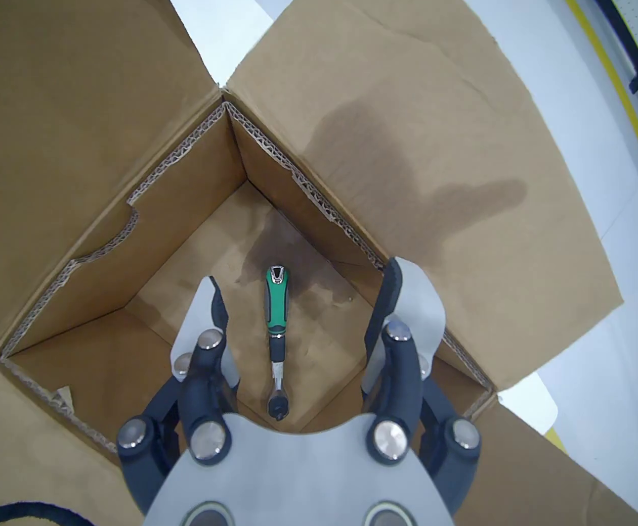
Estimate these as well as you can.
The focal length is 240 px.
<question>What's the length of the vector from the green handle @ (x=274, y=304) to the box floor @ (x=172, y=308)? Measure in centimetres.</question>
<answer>Close to 12.7 cm.</answer>
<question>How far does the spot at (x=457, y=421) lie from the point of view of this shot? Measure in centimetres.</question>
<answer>It's about 7.6 cm away.</answer>
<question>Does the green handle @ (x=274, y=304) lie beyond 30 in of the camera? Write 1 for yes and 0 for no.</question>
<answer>0</answer>
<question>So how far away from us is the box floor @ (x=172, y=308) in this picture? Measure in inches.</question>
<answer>About 11.4 in.</answer>
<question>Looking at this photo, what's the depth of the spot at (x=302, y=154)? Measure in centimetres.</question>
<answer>That's 14.8 cm.</answer>
